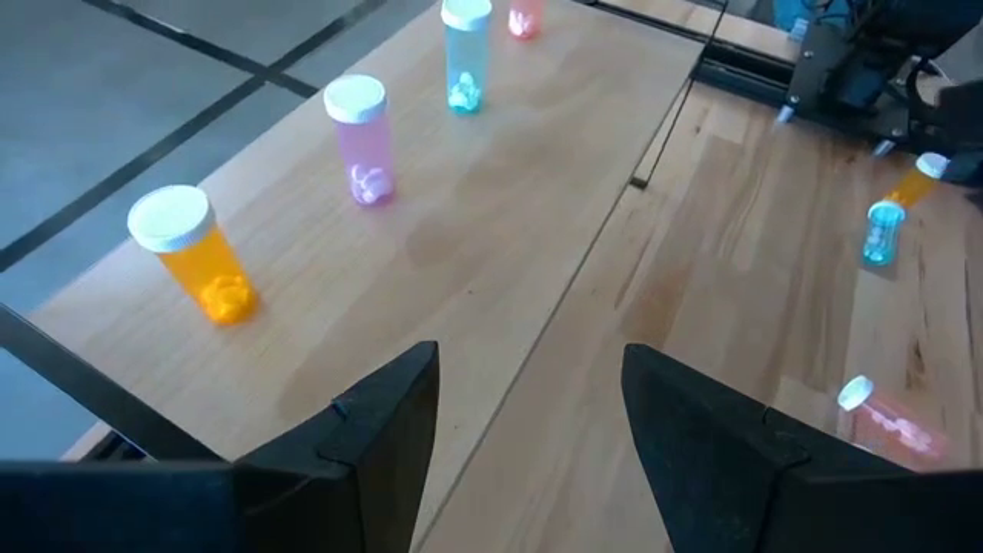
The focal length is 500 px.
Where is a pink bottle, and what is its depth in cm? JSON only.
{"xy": [357, 91], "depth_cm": 21.6}
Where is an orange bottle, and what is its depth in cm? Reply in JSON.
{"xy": [175, 231], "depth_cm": 16.8}
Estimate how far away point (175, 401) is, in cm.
19.6
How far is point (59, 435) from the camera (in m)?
1.116
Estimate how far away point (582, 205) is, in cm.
26.8
